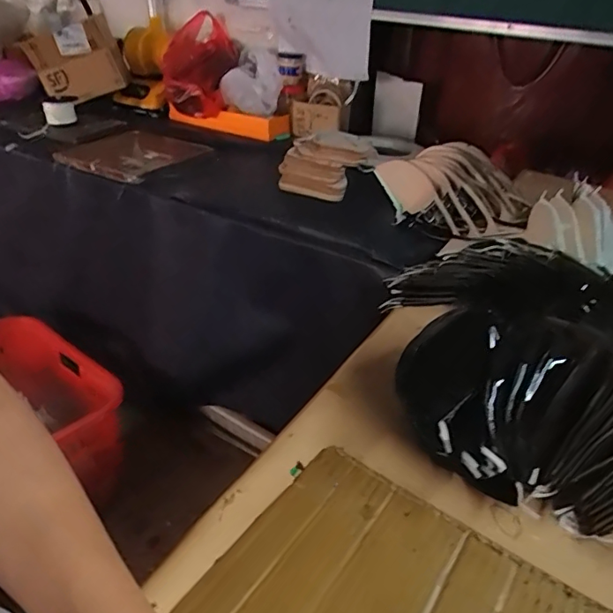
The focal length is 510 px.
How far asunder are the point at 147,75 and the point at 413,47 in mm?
761

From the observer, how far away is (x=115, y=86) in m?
1.418

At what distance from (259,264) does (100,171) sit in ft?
1.376

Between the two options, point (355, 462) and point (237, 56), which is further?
point (237, 56)

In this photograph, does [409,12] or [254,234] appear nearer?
[254,234]

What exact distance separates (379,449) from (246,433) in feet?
2.962

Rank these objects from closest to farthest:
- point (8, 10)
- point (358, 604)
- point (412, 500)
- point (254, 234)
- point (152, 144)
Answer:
1. point (358, 604)
2. point (412, 500)
3. point (254, 234)
4. point (152, 144)
5. point (8, 10)

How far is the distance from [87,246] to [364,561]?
1.119 metres

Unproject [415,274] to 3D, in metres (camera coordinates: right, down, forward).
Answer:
(0.144, -0.042, 0.676)

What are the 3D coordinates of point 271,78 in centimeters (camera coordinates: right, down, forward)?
(-9.5, -61.4, 138.9)

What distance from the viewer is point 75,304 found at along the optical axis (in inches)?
54.47

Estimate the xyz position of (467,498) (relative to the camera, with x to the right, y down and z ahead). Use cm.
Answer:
(13.2, 15.8, 41.9)

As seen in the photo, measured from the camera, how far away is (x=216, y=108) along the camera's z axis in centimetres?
137.9

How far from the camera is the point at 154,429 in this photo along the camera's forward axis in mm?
1422

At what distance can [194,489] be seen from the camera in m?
1.387

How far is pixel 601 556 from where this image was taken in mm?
378

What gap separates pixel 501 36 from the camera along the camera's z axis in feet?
3.862

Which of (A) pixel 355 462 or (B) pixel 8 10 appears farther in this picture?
(B) pixel 8 10

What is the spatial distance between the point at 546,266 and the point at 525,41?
74.7 cm

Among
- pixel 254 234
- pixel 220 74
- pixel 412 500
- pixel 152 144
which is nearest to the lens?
pixel 412 500

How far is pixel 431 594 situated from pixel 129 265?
1039 millimetres

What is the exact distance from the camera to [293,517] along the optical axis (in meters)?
0.390

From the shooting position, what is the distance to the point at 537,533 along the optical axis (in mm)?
404
